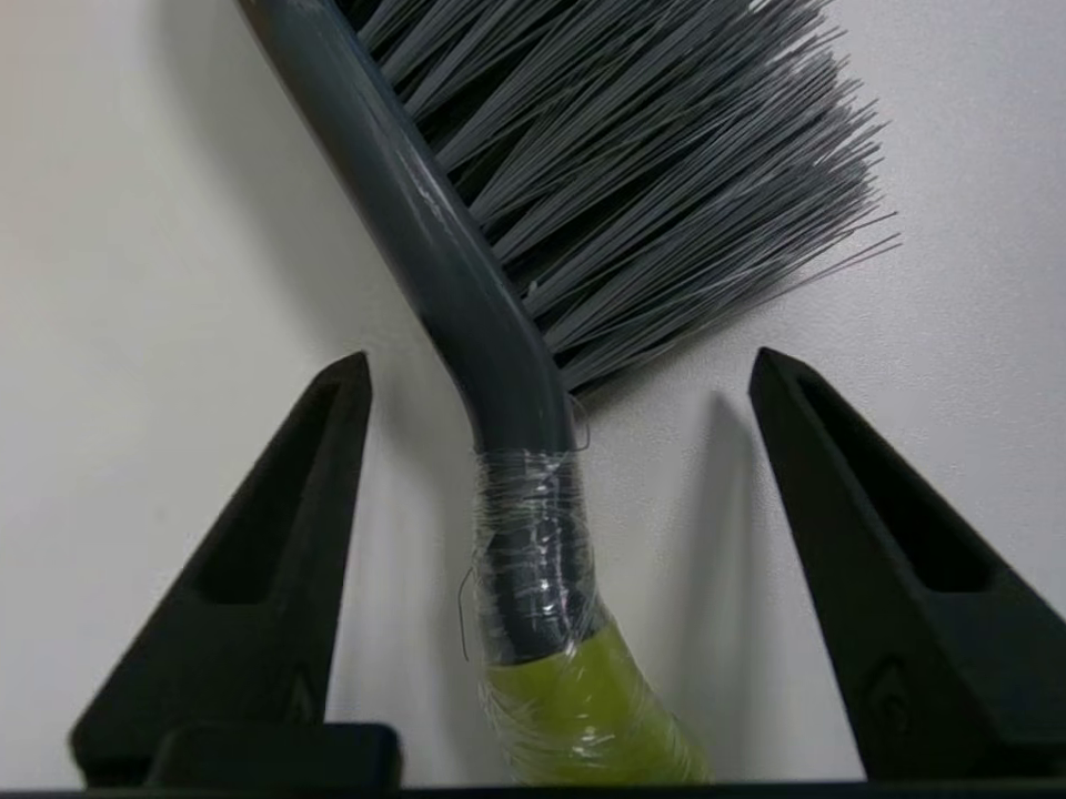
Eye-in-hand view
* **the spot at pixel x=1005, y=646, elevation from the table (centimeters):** 5.4
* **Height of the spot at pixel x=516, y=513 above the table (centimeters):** 3.2
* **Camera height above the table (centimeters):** 13.0
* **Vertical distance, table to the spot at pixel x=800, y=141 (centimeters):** 2.8
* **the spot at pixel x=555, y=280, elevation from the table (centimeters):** 2.7
